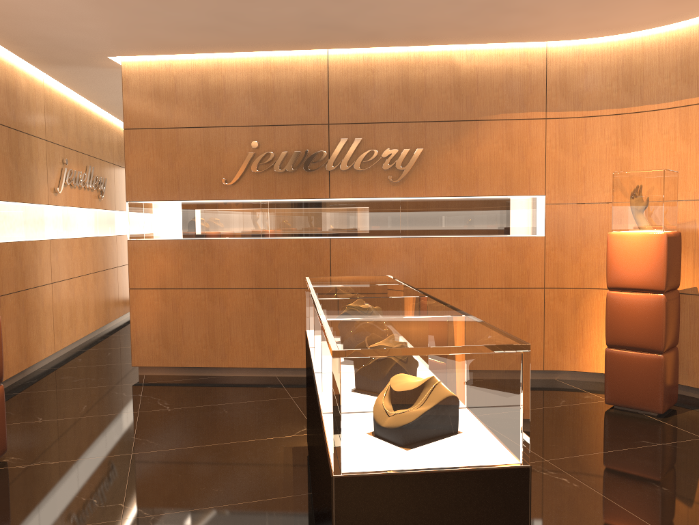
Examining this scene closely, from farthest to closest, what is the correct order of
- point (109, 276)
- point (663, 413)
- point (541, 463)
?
point (109, 276) → point (663, 413) → point (541, 463)

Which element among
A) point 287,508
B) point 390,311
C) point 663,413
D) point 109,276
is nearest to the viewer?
point 390,311

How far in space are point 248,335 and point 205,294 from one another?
2.04ft

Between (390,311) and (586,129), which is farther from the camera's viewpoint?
(586,129)

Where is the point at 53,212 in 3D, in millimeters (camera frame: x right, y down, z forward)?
(-3534, -599, 7230)

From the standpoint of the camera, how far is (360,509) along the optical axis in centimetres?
179

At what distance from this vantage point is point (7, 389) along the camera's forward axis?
19.6 ft

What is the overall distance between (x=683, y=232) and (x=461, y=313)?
3.93 m

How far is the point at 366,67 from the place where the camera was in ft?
19.8

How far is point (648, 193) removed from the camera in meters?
4.87

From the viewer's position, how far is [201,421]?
16.2ft

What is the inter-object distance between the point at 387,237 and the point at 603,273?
2.13 m

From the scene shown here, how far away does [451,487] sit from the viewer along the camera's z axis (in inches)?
71.5

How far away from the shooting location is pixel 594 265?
5.91 metres

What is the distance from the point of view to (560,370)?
607 cm

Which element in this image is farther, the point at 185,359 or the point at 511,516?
the point at 185,359

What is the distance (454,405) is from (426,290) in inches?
171

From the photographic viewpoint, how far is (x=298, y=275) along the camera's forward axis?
20.4ft

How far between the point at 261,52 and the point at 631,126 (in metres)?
3.67

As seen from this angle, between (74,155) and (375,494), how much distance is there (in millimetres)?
7475

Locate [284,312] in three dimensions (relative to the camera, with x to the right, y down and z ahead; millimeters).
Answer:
(-668, 512, 6268)

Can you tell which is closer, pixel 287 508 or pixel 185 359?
pixel 287 508

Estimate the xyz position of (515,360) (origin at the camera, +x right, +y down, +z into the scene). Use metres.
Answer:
(0.50, 0.29, 1.82)
